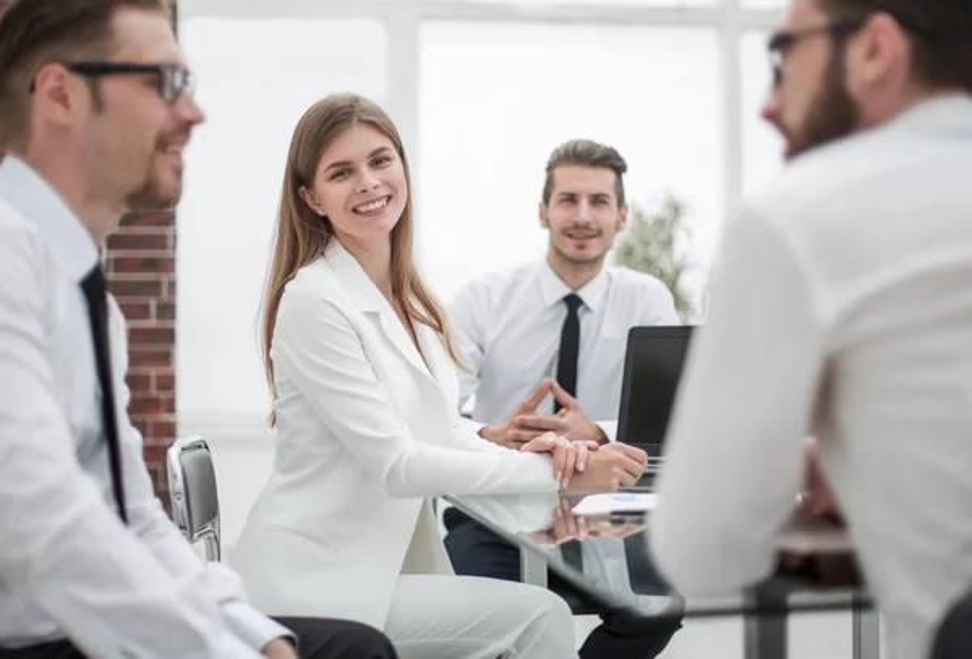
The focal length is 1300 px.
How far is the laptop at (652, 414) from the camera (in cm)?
296.7
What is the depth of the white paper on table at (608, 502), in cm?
229.7
